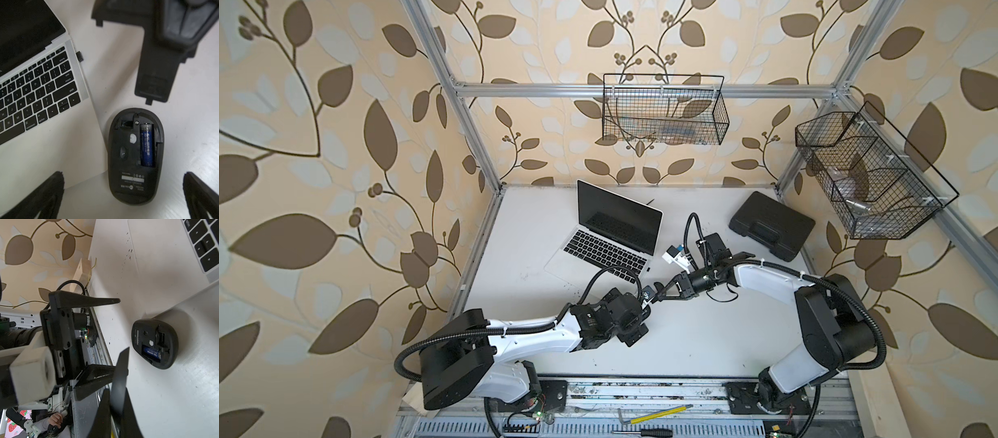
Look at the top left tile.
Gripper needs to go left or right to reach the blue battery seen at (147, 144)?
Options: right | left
right
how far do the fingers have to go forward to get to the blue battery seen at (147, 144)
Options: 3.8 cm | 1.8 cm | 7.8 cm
3.8 cm
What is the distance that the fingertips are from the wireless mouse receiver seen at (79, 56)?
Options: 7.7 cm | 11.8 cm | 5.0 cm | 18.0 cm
18.0 cm
